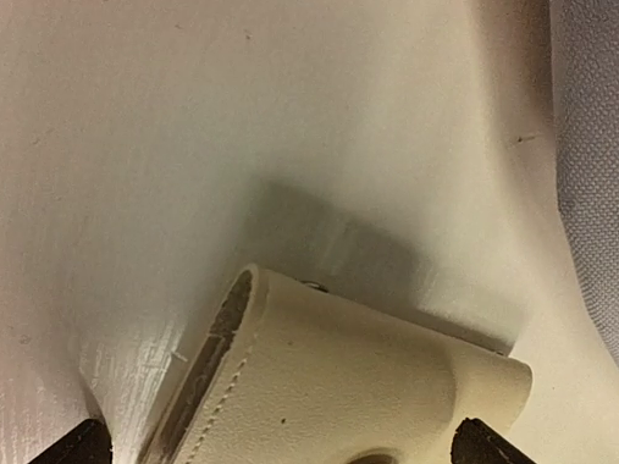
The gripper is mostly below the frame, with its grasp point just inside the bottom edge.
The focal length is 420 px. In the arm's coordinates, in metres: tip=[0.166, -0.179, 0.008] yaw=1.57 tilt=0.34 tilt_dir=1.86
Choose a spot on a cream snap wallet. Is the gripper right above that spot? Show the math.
Cream snap wallet: at (321, 437)
Going straight down, the gripper lands at: (287, 444)
Offset right in the picture ~ 0.007 m
Offset up in the picture ~ 0.005 m
Picture right, in the arm's axes = (cos(yaw), sin(yaw)) = (cos(1.57), sin(1.57)) = (0.001, 1.000)
Picture up, in the arm's axes = (-sin(yaw), cos(yaw)) = (-1.000, 0.001)
Move = offset right * picture right + offset up * picture up = 0.007 * (0.001, 1.000) + 0.005 * (-1.000, 0.001) = (-0.005, 0.007) m
Target = tip + move = (0.166, -0.179) + (-0.005, 0.007) = (0.161, -0.172) m
Distance to move = sqrt((-0.005)**2 + 0.007**2) = 0.009 m
Lined up (within 0.02 m)? 0.009 < 0.02, so yes
